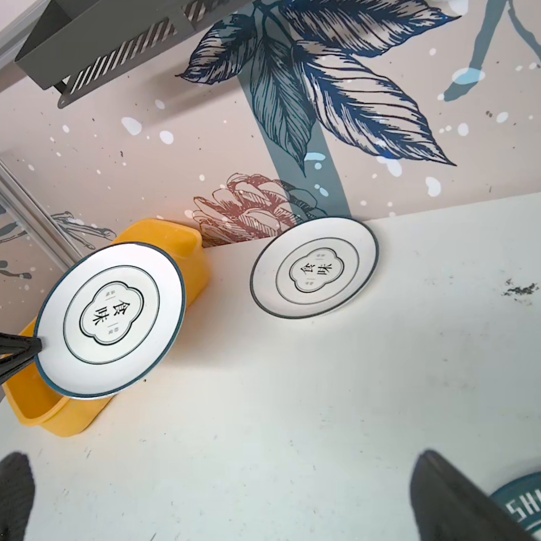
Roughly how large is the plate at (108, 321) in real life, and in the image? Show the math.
Actual span ~ 18.1 cm
Edges: (43, 377), (175, 264)
Span in the image = sqrt((175 - 43)**2 + (377 - 264)**2) = 174 px
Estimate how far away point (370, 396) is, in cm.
38.0
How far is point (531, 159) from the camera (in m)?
0.45
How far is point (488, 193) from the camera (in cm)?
49.0
